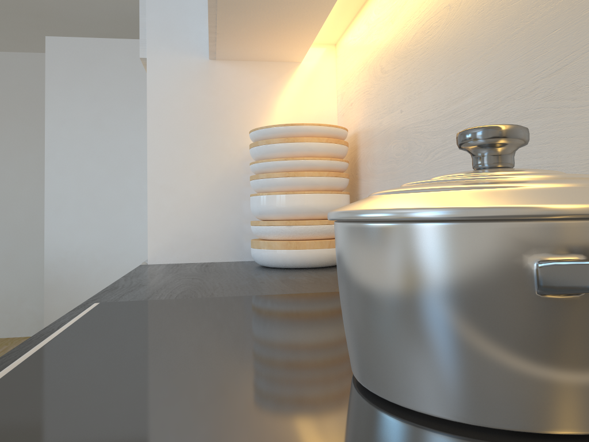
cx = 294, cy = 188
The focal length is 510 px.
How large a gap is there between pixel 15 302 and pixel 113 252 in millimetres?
1838

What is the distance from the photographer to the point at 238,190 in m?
1.51

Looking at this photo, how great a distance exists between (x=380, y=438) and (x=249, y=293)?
0.59 meters

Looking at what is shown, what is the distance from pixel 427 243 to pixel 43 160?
205 inches

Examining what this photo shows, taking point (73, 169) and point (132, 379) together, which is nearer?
point (132, 379)

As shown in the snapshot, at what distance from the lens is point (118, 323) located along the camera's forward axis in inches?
24.4

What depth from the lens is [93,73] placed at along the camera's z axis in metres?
3.68

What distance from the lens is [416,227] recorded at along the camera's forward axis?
307 mm

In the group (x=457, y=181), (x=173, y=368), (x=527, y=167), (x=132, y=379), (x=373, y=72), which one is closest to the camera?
(x=457, y=181)

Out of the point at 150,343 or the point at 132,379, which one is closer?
the point at 132,379

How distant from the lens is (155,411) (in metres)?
0.34

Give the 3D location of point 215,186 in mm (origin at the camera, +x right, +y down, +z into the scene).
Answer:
(-233, -8, 1501)

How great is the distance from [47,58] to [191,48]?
2.63 metres

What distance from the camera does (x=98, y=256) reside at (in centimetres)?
362

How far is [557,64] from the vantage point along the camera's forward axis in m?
0.57

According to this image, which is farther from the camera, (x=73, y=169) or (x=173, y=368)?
(x=73, y=169)

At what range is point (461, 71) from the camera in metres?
0.79

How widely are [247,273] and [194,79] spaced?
2.12 ft

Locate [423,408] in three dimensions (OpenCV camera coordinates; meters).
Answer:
(0.08, 0.13, 0.31)

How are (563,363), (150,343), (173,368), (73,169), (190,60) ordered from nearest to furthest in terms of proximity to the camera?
1. (563,363)
2. (173,368)
3. (150,343)
4. (190,60)
5. (73,169)

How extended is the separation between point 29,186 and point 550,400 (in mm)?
5287

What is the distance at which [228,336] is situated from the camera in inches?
21.3

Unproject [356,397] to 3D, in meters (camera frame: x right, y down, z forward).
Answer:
(0.04, 0.14, 0.35)
